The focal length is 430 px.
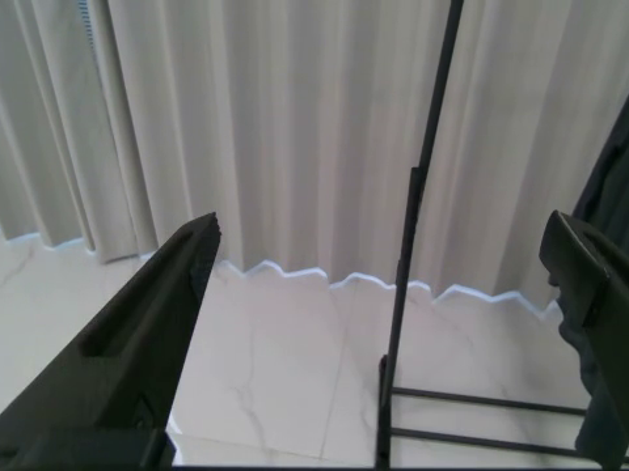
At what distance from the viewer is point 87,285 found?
1645mm

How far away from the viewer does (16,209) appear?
6.016ft

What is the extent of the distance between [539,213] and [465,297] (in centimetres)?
42.8

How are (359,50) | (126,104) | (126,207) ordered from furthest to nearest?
(126,207), (126,104), (359,50)

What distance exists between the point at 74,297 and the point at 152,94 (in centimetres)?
77.9

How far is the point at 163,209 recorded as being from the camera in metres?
1.691

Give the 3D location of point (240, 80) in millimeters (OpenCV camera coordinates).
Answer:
(-236, -506, 1409)

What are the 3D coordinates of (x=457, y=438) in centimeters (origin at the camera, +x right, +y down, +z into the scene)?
(39.2, 55.4, 111.7)

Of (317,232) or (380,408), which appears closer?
(380,408)

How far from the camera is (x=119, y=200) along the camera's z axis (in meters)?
1.714

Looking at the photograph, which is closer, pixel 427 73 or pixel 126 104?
pixel 427 73

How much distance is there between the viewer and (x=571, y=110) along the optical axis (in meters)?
1.269

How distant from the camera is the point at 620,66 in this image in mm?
1170

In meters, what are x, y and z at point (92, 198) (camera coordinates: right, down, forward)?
(-0.834, -0.141, 1.670)

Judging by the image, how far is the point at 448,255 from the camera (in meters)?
1.594

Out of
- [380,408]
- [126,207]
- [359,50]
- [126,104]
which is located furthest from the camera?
[126,207]

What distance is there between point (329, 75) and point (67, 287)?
1224mm

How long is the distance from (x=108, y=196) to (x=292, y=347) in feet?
3.048

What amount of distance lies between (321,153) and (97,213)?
90.4 centimetres

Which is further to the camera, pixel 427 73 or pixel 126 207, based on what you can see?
pixel 126 207

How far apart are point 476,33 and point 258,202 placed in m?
0.935

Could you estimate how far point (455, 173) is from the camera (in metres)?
1.434

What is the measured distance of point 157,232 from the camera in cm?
174.1
